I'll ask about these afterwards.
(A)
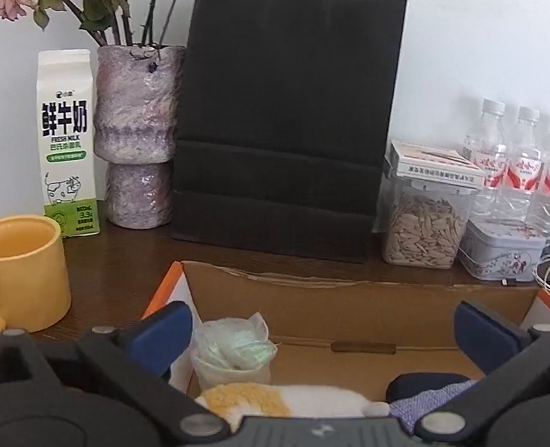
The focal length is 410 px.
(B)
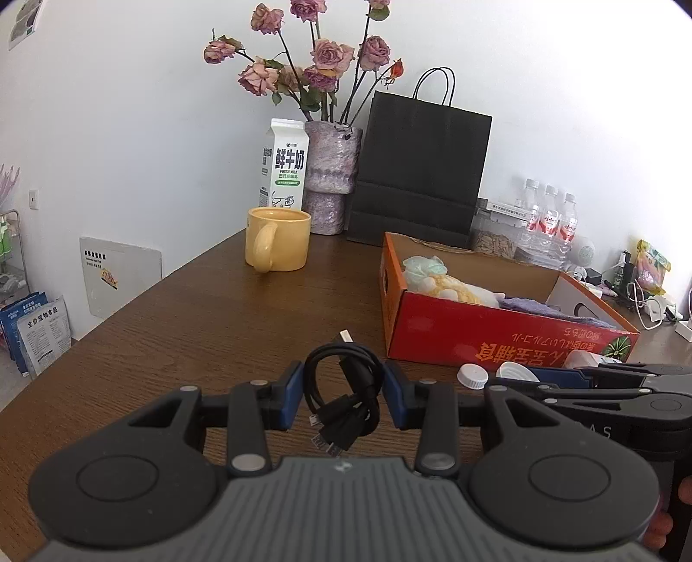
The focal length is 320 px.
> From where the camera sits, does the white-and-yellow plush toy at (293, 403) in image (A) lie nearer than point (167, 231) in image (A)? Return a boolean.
True
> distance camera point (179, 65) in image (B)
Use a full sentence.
Point (179, 65) in image (B) has a depth from the camera of 25.9 in.
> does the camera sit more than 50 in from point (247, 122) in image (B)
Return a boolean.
False
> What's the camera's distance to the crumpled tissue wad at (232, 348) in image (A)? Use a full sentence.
The range from the camera to the crumpled tissue wad at (232, 348) in image (A) is 10.4 in.
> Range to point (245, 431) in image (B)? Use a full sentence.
The z-distance from the camera to point (245, 431) in image (B) is 2.7 in.
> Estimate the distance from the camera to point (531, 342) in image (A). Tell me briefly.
The depth of point (531, 342) in image (A) is 3.5 in.
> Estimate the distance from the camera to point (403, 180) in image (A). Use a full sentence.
The image puts point (403, 180) in image (A) at a depth of 18.4 in.
